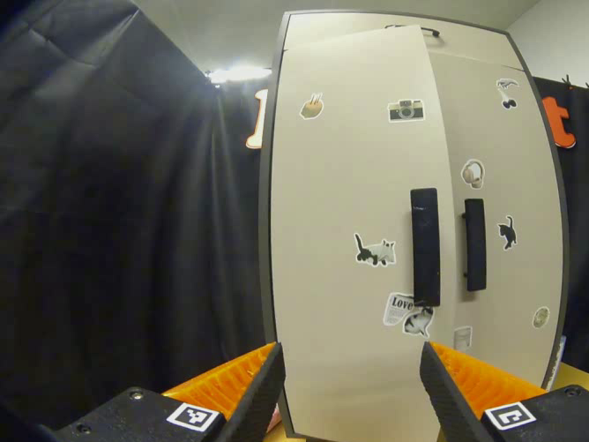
- I'm wondering how far the spot at pixel (117, 291) is from the spot at pixel (217, 345). Answer in m. Round it.
- 0.42 metres
- Tell me which of the spot at pixel (126, 326) and the spot at pixel (145, 189) sits nearer to the lens.
- the spot at pixel (126, 326)
- Distance from camera: which is greater, the spot at pixel (117, 291) or the spot at pixel (217, 345)?
- the spot at pixel (217, 345)
